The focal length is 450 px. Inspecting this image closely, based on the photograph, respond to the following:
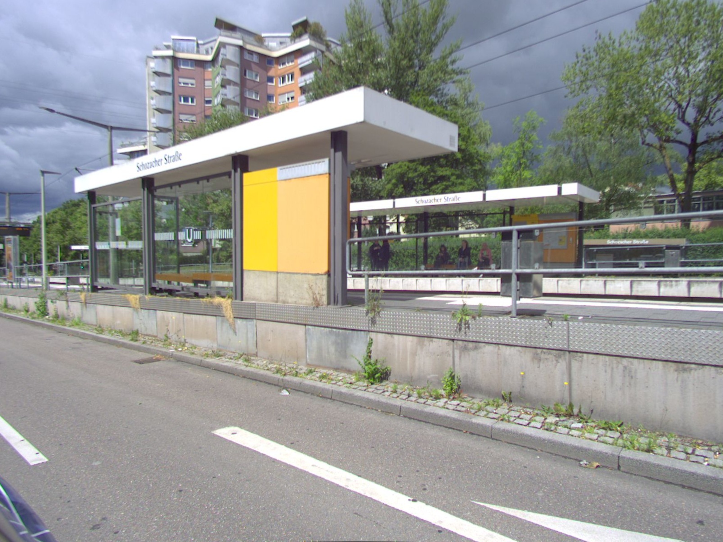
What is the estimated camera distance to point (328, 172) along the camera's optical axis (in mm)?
6134

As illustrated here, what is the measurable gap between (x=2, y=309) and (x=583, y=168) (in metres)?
36.2

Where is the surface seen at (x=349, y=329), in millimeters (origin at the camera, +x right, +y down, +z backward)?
(-155, 734, -5838)

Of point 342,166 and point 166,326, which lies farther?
point 166,326

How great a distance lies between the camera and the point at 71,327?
1223 cm

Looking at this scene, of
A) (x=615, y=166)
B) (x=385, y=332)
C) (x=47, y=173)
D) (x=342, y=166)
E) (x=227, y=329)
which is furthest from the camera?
(x=615, y=166)

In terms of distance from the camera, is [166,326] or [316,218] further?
[166,326]

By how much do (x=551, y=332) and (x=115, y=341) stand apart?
29.2 ft

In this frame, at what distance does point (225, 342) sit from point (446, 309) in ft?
13.7

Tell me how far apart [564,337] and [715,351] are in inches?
42.3

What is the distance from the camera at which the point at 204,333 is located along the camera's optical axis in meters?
8.25

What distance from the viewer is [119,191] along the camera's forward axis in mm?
12115

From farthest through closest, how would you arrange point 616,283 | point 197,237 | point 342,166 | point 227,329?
1. point 616,283
2. point 197,237
3. point 227,329
4. point 342,166

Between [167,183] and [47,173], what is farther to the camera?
[47,173]

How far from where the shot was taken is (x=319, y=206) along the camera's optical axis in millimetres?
6254

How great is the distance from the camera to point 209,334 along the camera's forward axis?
8.18 meters

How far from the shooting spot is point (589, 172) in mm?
33402

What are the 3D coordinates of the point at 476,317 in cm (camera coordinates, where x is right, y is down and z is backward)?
(119, 47, -467)

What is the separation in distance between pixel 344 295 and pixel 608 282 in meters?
8.75

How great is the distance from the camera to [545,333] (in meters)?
4.21

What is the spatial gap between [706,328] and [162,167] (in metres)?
9.02

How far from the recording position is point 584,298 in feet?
19.3

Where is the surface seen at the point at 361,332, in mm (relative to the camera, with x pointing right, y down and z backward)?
(-1, 754, -5661)
